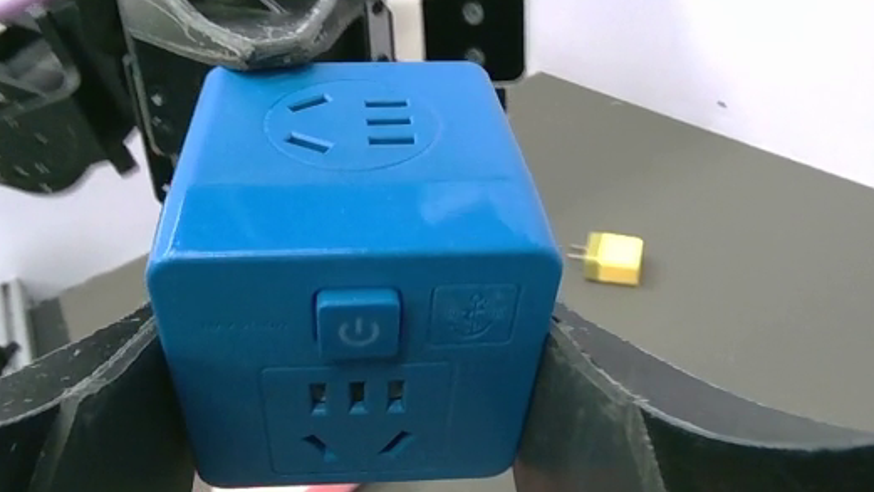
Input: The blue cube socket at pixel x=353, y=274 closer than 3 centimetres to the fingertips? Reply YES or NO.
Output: NO
